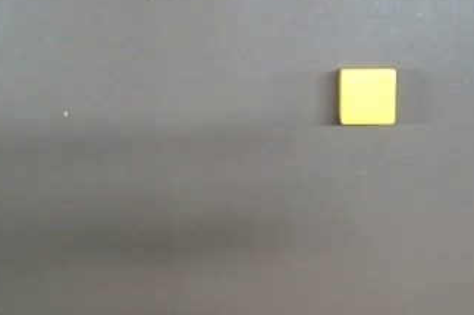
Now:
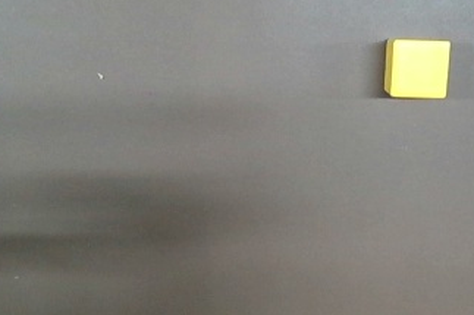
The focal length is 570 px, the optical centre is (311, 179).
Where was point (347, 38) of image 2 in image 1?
[300, 69]
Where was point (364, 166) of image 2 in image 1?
[324, 191]
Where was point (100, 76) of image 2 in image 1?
[65, 114]
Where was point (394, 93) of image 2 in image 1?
[344, 120]
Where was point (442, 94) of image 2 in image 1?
[391, 120]
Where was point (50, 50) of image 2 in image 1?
[17, 90]
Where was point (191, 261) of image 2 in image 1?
[160, 289]
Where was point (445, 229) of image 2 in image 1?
[406, 251]
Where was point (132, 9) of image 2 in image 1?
[94, 49]
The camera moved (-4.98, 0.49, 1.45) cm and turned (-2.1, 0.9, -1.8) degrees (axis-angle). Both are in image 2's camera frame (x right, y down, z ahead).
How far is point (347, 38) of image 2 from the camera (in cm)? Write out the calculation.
Match in image 1: (300, 69)
Lens distortion: small
With the camera's turn undone = (300, 69) rotated by (2.1, -0.9, 1.8) degrees = (295, 47)
Parallax in x = 295 − 347 = -52 px
Pixels from centre = 295 − 311 = -16 px
Depth = (focal length × move right − pixels from centre × move ahead) ÷ parallax = (570 × (-4.98) − (-16) × 1.45) ÷ (-52) = (-2838.6 − (-23.2)) ÷ (-52) = -2815.4 ÷ (-52) = 54.1 cm
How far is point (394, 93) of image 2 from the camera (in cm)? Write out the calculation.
Match in image 1: (344, 120)
Lens distortion: small
With the camera's turn undone = (344, 120) rotated by (2.1, -0.9, 1.8) degrees = (337, 100)
Parallax in x = 337 − 394 = -57 px
Pixels from centre = 337 − 311 = 26 px
Depth = (focal length × move right − pixels from centre × move ahead) ÷ parallax = (570 × (-4.98) − 26 × 1.45) ÷ (-57) = (-2838.6 − 37.7) ÷ (-57) = -2876.3 ÷ (-57) = 50.5 cm
